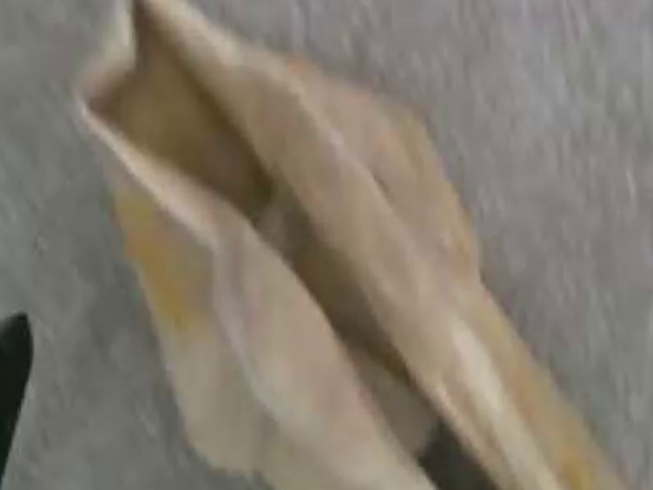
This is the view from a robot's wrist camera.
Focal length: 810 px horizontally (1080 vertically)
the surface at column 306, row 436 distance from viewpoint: 13.5 centimetres.
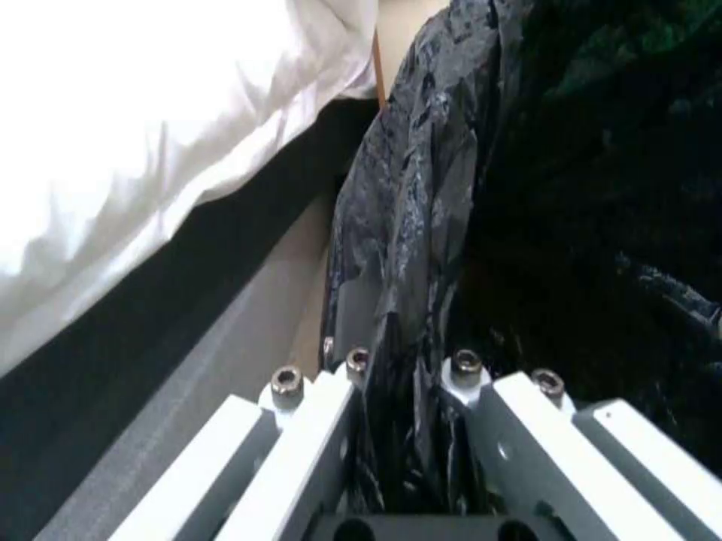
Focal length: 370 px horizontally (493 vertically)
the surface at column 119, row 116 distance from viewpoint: 27.6 centimetres.
